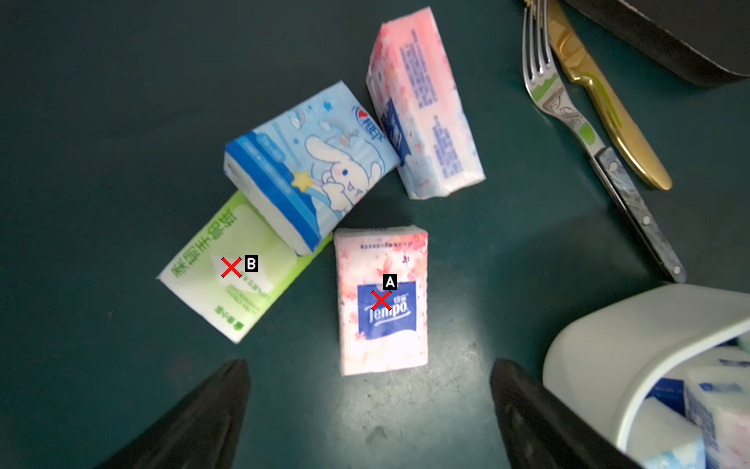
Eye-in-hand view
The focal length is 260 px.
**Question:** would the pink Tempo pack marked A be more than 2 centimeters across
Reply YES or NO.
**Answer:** YES

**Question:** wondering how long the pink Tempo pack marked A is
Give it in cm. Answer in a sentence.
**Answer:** The true length of the pink Tempo pack marked A, not its pixel size, is 6.7 centimeters.

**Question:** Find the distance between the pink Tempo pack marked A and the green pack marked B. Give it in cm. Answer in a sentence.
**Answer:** As the crow flies, the pink Tempo pack marked A to the green pack marked B is 7.6 centimeters.

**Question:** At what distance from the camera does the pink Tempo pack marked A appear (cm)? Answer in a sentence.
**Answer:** The camera sees the pink Tempo pack marked A at a depth of 12.8 centimeters.

